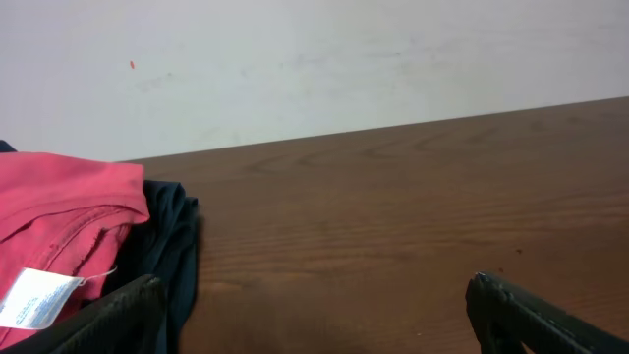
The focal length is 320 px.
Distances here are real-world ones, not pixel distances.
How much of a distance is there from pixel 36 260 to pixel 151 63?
0.414 metres

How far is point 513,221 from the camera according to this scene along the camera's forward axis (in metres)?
0.370

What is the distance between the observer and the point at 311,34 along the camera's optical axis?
53.8cm

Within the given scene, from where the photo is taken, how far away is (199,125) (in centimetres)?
58.1

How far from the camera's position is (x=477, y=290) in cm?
9.1

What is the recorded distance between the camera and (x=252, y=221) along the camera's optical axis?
0.404 m

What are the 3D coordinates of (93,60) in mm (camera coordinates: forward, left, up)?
(509, 360, 189)

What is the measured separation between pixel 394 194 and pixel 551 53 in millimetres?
479

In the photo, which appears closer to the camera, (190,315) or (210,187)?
(190,315)

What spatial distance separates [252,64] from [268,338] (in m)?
0.437

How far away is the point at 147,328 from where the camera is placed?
8.6 cm

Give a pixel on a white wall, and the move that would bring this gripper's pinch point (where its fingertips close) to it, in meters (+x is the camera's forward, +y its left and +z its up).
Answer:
(314, 59), offset (0.462, 0.003, 0.240)

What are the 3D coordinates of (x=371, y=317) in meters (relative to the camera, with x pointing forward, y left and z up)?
(0.276, -0.047, -0.121)

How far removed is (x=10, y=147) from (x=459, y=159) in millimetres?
557

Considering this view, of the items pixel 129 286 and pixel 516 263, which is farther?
pixel 516 263

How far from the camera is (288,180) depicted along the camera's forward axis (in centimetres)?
48.6

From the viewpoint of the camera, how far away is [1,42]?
1.586ft

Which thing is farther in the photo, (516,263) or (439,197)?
(439,197)
